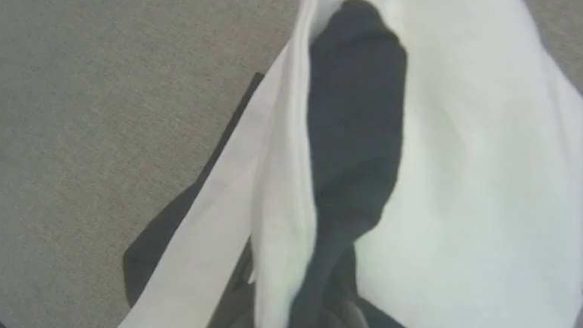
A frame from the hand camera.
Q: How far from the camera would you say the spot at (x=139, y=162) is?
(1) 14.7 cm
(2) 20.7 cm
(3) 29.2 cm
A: 2
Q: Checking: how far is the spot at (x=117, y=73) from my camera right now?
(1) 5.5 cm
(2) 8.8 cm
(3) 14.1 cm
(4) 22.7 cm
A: 4
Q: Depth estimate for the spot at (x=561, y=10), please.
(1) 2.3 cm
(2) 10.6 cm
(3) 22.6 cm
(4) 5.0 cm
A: 3
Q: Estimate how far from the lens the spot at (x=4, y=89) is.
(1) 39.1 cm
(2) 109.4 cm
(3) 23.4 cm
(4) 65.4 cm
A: 3
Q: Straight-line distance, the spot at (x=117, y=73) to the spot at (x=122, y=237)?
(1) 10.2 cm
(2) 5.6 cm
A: 1
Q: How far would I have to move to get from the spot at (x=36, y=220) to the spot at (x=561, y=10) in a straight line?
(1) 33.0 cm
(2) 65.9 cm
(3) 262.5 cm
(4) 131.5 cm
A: 1
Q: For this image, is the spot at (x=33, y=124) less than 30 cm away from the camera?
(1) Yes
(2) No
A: 1
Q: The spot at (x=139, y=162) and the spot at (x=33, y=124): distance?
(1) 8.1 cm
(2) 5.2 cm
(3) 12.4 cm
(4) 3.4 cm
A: 1
